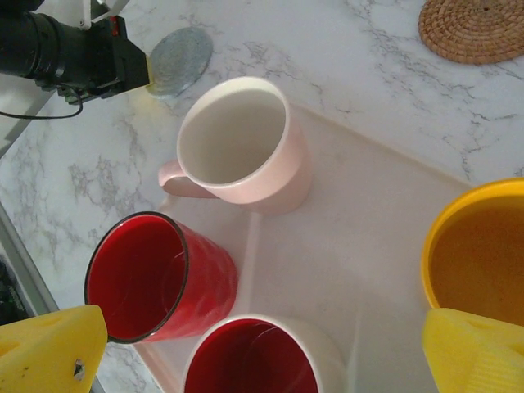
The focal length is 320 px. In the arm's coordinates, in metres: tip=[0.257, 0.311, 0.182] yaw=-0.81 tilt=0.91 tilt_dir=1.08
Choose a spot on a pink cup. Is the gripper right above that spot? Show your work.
Pink cup: at (238, 147)
Going straight down, the gripper lands at: (349, 334)
Gap right in the image ~ -0.067 m
Gap up in the image ~ 0.140 m
Image right, in the arm's axes = (cos(yaw), sin(yaw)) = (cos(-0.81), sin(-0.81)) = (0.689, -0.724)
Image up, in the arm's axes = (-sin(yaw), cos(yaw)) = (0.724, 0.689)
Move = gap right * image right + gap up * image up = -0.067 * (0.689, -0.724) + 0.140 * (0.724, 0.689) = (0.055, 0.145) m
Target = tip + move = (0.257, 0.311) + (0.055, 0.145) = (0.312, 0.456) m
Distance to move = sqrt(0.055**2 + 0.145**2) = 0.155 m
Lined up (within 0.02 m)? 0.155 >= 0.02, so no
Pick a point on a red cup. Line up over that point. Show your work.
Red cup: at (156, 274)
Going straight down, the gripper lands at: (349, 334)
Gap right in the image ~ -0.162 m
Gap up in the image ~ 0.049 m
Image right, in the arm's axes = (cos(yaw), sin(yaw)) = (cos(-0.81), sin(-0.81)) = (0.689, -0.724)
Image up, in the arm's axes = (-sin(yaw), cos(yaw)) = (0.724, 0.689)
Move = gap right * image right + gap up * image up = -0.162 * (0.689, -0.724) + 0.049 * (0.724, 0.689) = (-0.076, 0.151) m
Target = tip + move = (0.257, 0.311) + (-0.076, 0.151) = (0.181, 0.462) m
Distance to move = sqrt((-0.076)**2 + 0.151**2) = 0.169 m
Already lined up (within 0.02 m)? 0.169 >= 0.02, so no
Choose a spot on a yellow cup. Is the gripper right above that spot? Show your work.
Yellow cup: at (483, 255)
Going straight down, the gripper lands at: (349, 334)
Gap right in the image ~ 0.093 m
Gap up in the image ~ 0.048 m
Image right, in the arm's axes = (cos(yaw), sin(yaw)) = (cos(-0.81), sin(-0.81)) = (0.689, -0.724)
Image up, in the arm's axes = (-sin(yaw), cos(yaw)) = (0.724, 0.689)
Move = gap right * image right + gap up * image up = 0.093 * (0.689, -0.724) + 0.048 * (0.724, 0.689) = (0.099, -0.034) m
Target = tip + move = (0.257, 0.311) + (0.099, -0.034) = (0.356, 0.277) m
Distance to move = sqrt(0.099**2 + (-0.034)**2) = 0.105 m
Lined up (within 0.02 m)? 0.105 >= 0.02, so no
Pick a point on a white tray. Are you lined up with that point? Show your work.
White tray: at (368, 237)
Going straight down, the gripper lands at: (349, 334)
Gap right in the image ~ 0.022 m
Gap up in the image ~ 0.070 m
Image right, in the arm's axes = (cos(yaw), sin(yaw)) = (cos(-0.81), sin(-0.81)) = (0.689, -0.724)
Image up, in the arm's axes = (-sin(yaw), cos(yaw)) = (0.724, 0.689)
Move = gap right * image right + gap up * image up = 0.022 * (0.689, -0.724) + 0.070 * (0.724, 0.689) = (0.066, 0.032) m
Target = tip + move = (0.257, 0.311) + (0.066, 0.032) = (0.323, 0.343) m
Distance to move = sqrt(0.066**2 + 0.032**2) = 0.073 m
Lined up (within 0.02 m)? 0.073 >= 0.02, so no
